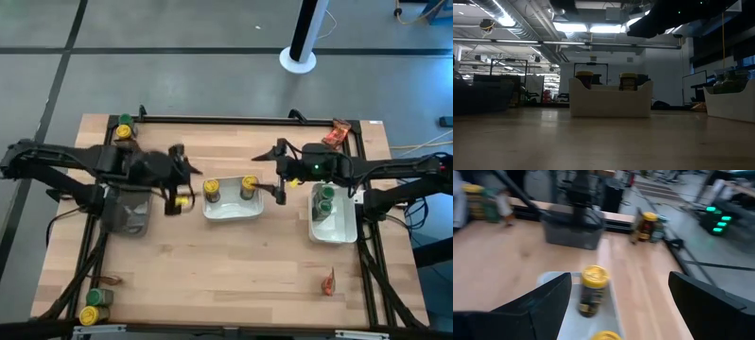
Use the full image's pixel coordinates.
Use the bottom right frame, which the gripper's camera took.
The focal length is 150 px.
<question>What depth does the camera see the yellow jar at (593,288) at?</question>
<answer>Approximately 26.7 cm.</answer>
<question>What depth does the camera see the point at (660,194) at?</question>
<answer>Approximately 421.1 cm.</answer>
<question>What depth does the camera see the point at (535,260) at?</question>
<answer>Approximately 43.0 cm.</answer>
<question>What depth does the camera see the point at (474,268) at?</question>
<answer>Approximately 37.2 cm.</answer>
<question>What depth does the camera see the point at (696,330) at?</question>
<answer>Approximately 7.9 cm.</answer>
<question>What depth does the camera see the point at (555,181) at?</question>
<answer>Approximately 180.2 cm.</answer>
